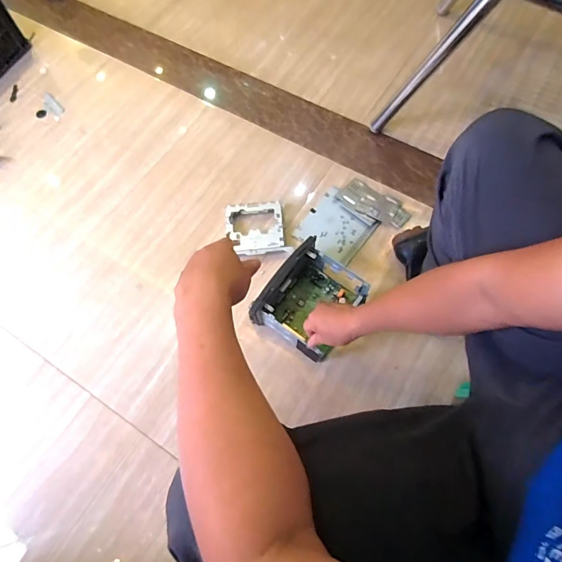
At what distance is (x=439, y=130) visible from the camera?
1.106 metres

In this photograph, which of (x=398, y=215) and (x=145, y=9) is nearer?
(x=398, y=215)

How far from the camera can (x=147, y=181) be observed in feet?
3.541

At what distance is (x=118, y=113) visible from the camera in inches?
45.67

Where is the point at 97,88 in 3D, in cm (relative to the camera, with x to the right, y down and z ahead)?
(-56.6, -59.3, 120.5)

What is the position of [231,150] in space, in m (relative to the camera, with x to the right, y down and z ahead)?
(-0.138, -0.365, 1.097)

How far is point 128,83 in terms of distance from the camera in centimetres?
119.5

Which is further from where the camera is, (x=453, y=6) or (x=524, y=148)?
(x=453, y=6)

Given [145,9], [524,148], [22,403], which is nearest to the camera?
[524,148]

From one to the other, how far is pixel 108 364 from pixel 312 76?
0.980m

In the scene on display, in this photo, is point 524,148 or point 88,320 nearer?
point 524,148

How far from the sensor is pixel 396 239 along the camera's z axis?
35.47 inches

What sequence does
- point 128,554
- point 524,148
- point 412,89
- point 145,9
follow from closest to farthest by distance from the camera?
point 524,148
point 128,554
point 412,89
point 145,9

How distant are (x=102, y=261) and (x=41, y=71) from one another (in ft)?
2.464

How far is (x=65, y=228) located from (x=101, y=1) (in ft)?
3.019

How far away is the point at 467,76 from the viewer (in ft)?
4.006

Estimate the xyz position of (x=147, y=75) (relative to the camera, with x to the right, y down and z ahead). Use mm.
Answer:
(-404, -625, 1191)

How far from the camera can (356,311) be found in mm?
637

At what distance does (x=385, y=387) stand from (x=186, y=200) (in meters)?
0.689

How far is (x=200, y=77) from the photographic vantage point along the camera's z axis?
1201 millimetres

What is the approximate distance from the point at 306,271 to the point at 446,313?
43.9 centimetres

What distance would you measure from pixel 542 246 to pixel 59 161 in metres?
1.161

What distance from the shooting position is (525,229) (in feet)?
1.543
